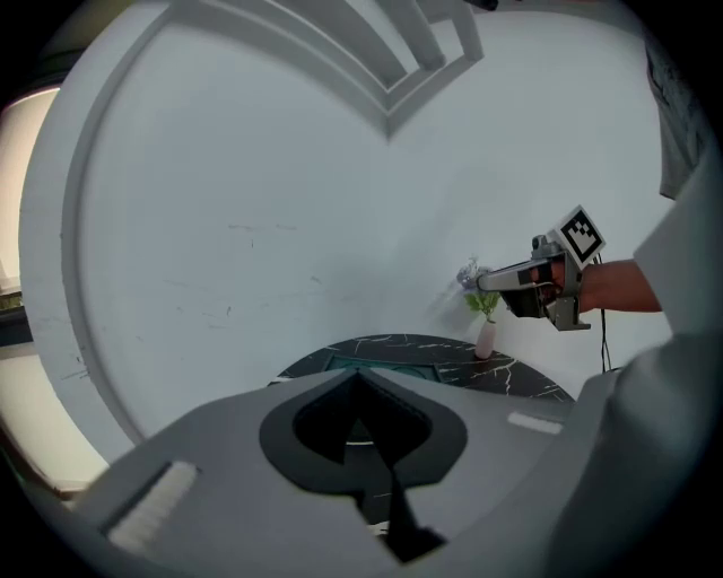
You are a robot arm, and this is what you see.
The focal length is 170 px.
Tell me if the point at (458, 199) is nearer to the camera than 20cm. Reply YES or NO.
NO
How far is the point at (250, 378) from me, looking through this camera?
35.6cm
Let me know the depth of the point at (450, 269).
61.0cm
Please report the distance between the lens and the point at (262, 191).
32.6cm
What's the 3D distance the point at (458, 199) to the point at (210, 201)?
74.4cm
